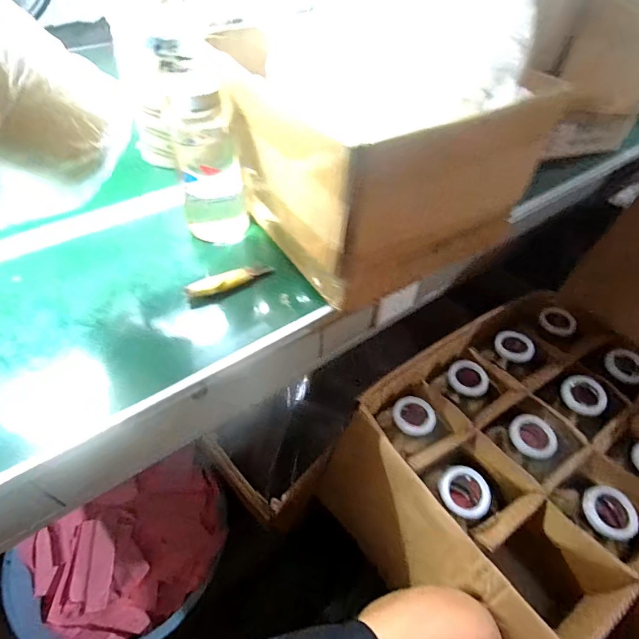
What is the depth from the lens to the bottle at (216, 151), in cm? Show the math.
Opposite edges: (195, 59), (228, 245)
Real size parallel to the image plane ~ 24.7 cm
Apparent size = sqrt((228 - 195)**2 + (245 - 59)**2) = 189 px
Focal length ~ 410 px
Distance from the camera = focal length * real size / apparent size = 410 * 24.7 / 189 = 53.6 cm
